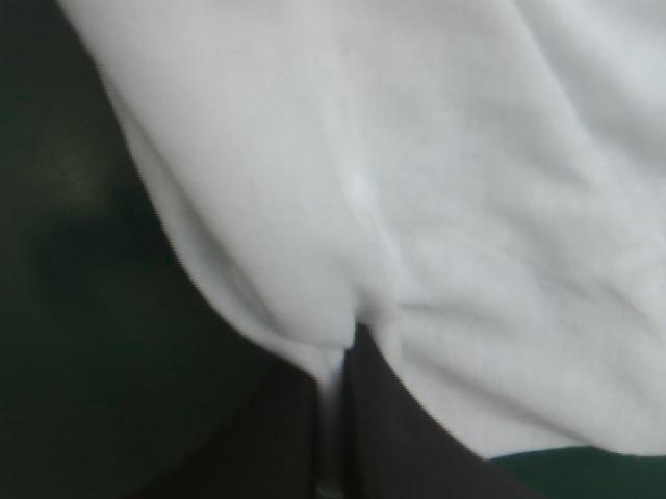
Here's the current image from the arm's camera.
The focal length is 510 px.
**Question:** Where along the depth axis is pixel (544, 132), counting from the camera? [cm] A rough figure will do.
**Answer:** Approx. 11 centimetres

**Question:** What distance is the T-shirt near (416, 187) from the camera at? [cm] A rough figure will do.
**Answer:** Approx. 12 centimetres

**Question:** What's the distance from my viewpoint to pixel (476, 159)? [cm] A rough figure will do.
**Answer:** Approx. 12 centimetres

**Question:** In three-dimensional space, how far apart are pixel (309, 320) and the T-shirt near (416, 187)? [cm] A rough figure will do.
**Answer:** Approx. 4 centimetres

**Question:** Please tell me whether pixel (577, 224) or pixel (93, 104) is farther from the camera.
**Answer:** Pixel (577, 224)

